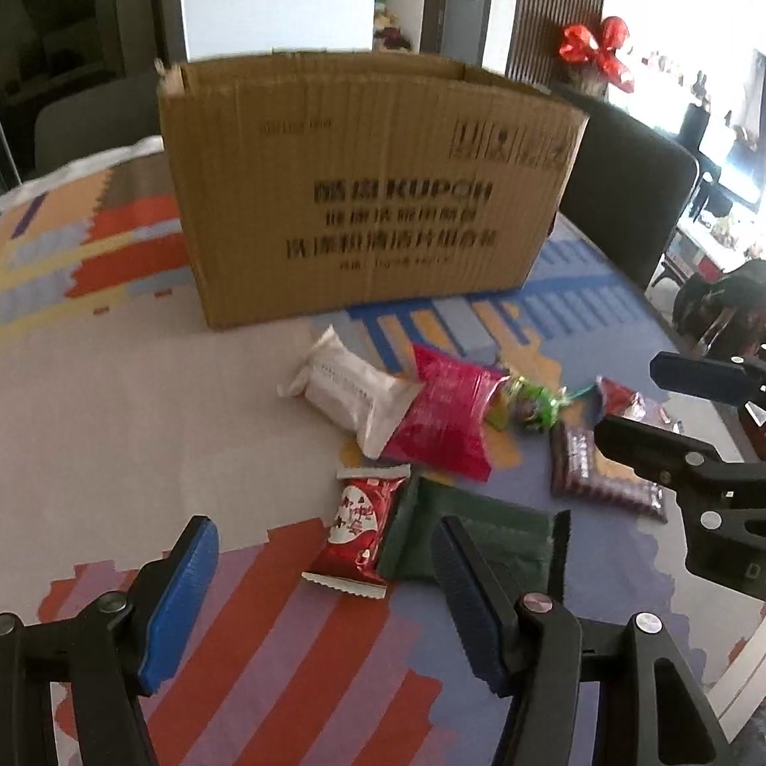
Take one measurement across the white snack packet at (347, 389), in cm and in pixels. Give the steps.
True size ~ 5.6 cm
Edge pixels: (304, 362), (398, 423)
Size in the image = sqrt((398 - 304)**2 + (423 - 362)**2) = 112 px
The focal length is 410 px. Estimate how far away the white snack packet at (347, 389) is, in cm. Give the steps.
Depth = focal length * true size / size in the image = 410 * 5.6 / 112 = 20.5 cm
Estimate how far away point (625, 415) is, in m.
0.198
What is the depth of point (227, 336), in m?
0.246
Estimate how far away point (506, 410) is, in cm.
21.0
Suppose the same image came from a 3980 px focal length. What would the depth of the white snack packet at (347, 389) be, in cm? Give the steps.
Depth = focal length * true size / size in the image = 3980 * 5.6 / 112 = 199.0 cm
